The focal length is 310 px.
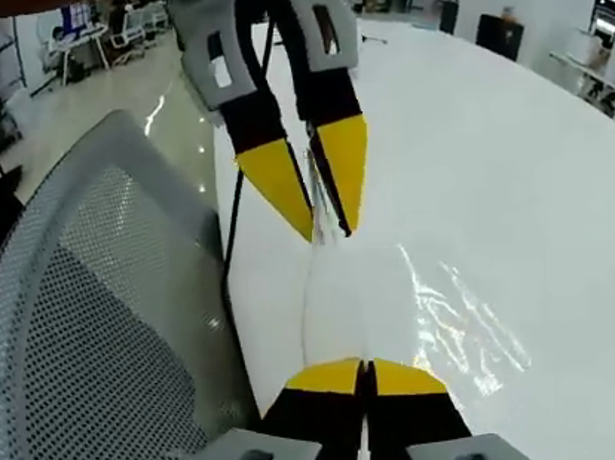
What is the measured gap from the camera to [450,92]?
631mm

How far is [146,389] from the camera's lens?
0.172 metres

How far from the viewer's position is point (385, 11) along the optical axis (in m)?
4.591

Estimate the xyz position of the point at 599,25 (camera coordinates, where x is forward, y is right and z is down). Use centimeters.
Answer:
(221.4, 396.6, -288.3)

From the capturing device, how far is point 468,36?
204.3cm

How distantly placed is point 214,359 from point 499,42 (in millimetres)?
2604

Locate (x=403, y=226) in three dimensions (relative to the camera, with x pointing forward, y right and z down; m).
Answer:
(0.329, 0.103, -0.003)

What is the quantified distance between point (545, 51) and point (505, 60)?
4.244 ft

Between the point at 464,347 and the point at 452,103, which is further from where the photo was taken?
the point at 452,103

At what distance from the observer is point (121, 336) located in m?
0.183

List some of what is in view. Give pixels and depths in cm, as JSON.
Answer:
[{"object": "table", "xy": [556, 272], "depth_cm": 26.6}, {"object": "bag", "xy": [459, 324], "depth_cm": 24.2}]

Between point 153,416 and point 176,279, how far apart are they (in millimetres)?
127

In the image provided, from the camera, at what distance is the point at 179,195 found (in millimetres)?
313

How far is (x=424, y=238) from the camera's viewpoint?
316mm

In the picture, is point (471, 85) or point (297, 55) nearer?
point (297, 55)

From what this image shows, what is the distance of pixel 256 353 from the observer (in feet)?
0.772

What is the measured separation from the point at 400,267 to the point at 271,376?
0.156 m

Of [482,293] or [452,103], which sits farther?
[452,103]
